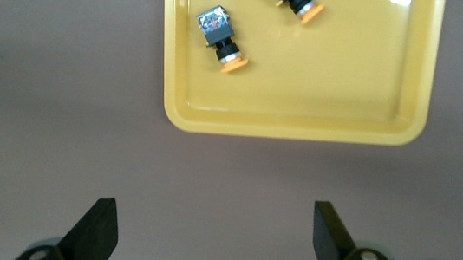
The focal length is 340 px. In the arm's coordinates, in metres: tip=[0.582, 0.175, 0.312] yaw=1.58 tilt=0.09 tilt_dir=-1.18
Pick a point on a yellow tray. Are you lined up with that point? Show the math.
Yellow tray: pixel (345, 76)
Spot straight below the gripper: (249, 95)
Gap right in the picture ≈ 0.131 m
Gap up in the picture ≈ 0.027 m
Picture right, in the arm's axes = (cos(yaw), sin(yaw)) = (cos(1.58), sin(1.58)) = (-0.009, 1.000)
Picture up, in the arm's axes = (-sin(yaw), cos(yaw)) = (-1.000, -0.009)
Move = gap right * picture right + gap up * picture up = 0.131 * (-0.009, 1.000) + 0.027 * (-1.000, -0.009) = (-0.028, 0.131) m
Goal = tip + move = (0.582, 0.175) + (-0.028, 0.131) = (0.554, 0.306) m
Distance to move = sqrt((-0.028)^2 + 0.131^2) = 0.134 m
Lined up (within 0.02 m)? 0.134 >= 0.02, so no
